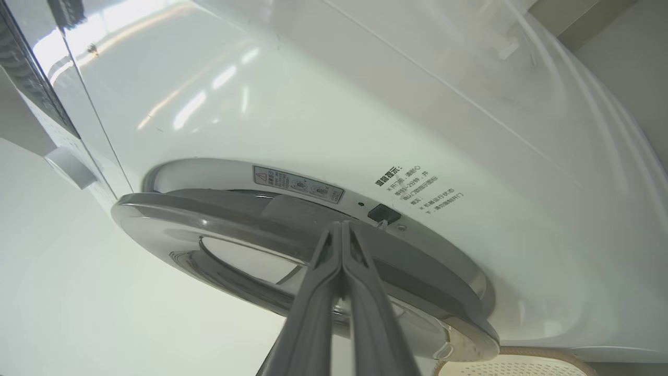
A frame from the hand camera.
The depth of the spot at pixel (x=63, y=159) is 10.2 inches.
